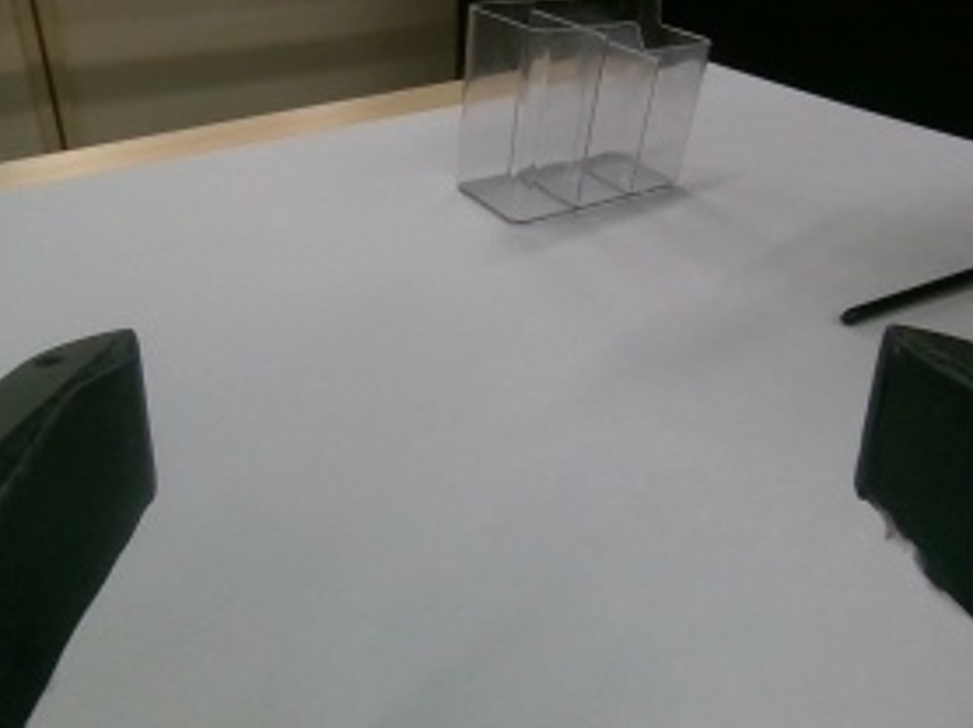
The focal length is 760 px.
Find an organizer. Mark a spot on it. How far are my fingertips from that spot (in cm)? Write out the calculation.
Where the fingertips would meet: pixel (492, 359), depth ≈ 11.4 cm
Organizer: pixel (582, 71), depth ≈ 36.9 cm
Forward = object depth − fingertip depth = 36.9 − 11.4 = 25.5 cm
Right of the fingertips ≈ 6.5 cm
Down from the fingertips ≈ -12.3 cm
Total distance = √(forward² + right² + down²) = √(25.5² + 6.5² + (-12.3)²) = 29.0 cm
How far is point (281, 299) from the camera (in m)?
0.33
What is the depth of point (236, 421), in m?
0.26
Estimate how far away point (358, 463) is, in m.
0.25
